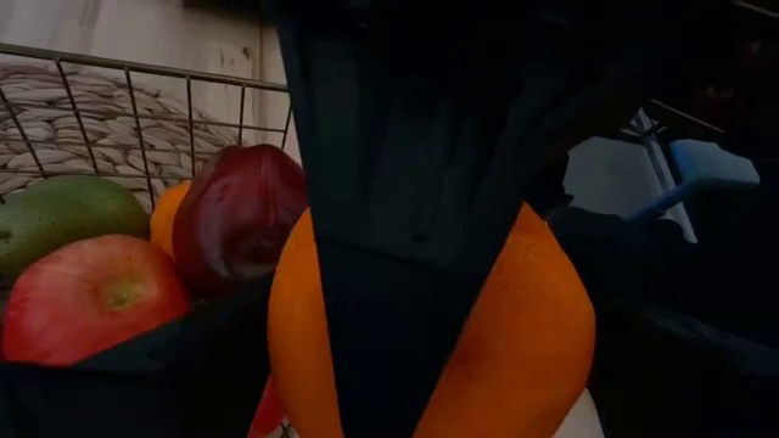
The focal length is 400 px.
Would a person carrying the dark apple located at (237, 219) over to the green fruit located at (61, 219) have to move it toward the right or the left side of the photo? -> left
Horizontally, relative to the dark apple located at (237, 219), is the bright apple located at (84, 292) left or right in the picture? -> left
On screen, must the bright apple located at (84, 292) move down or up to reach the dark apple located at (237, 219)? -> up
